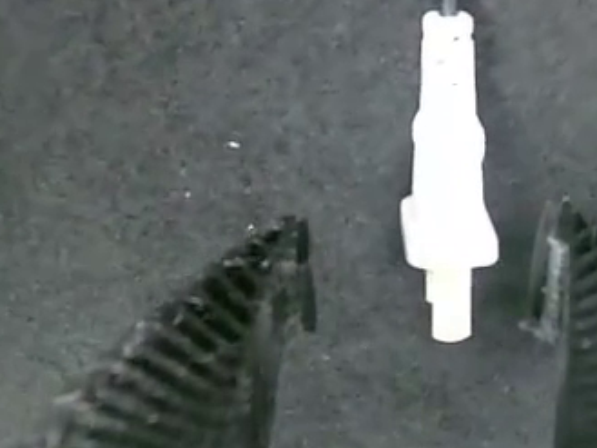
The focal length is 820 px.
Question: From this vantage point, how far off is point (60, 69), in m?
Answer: Approximately 0.138 meters.

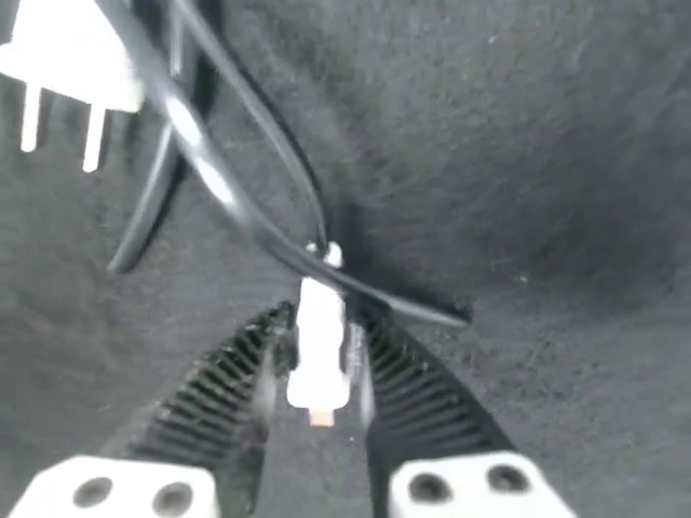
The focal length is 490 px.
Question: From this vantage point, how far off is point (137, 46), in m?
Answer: Approximately 0.079 meters.

